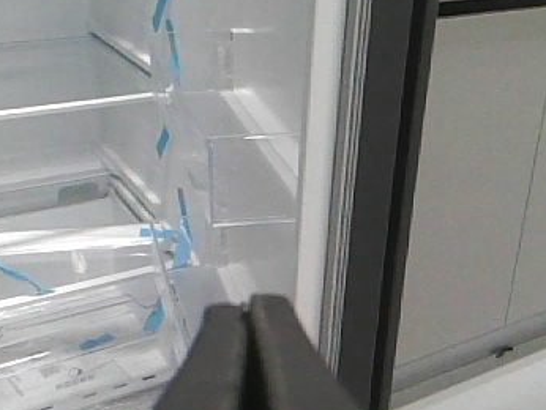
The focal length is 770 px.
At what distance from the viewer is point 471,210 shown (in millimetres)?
1505

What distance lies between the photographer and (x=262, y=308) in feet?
0.363

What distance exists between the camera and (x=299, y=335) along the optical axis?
0.103 metres

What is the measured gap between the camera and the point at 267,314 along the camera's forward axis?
0.109 m

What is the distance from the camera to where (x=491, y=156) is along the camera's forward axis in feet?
4.871

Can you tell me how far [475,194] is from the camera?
59.00 inches

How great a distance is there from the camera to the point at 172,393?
8.8 cm
